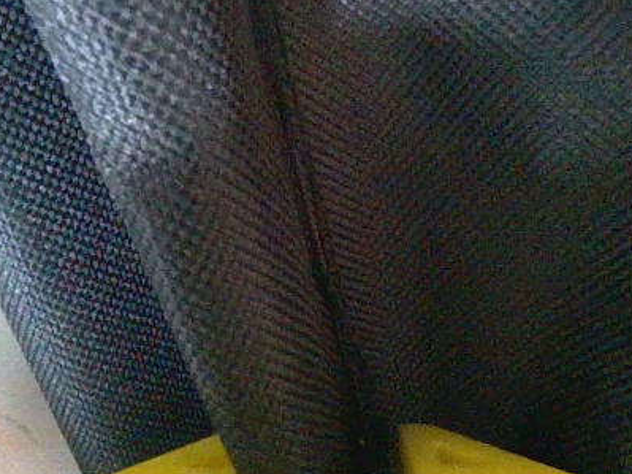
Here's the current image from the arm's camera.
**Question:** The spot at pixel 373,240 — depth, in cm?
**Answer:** 8.1 centimetres

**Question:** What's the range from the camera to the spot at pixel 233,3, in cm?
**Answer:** 6.2 centimetres

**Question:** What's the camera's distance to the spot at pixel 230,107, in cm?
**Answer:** 6.2 centimetres

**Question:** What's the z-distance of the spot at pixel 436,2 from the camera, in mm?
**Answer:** 73 millimetres

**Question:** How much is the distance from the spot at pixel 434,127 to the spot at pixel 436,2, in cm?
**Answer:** 1.5 centimetres

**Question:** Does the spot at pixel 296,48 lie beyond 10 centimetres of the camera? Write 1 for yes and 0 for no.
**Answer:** 0

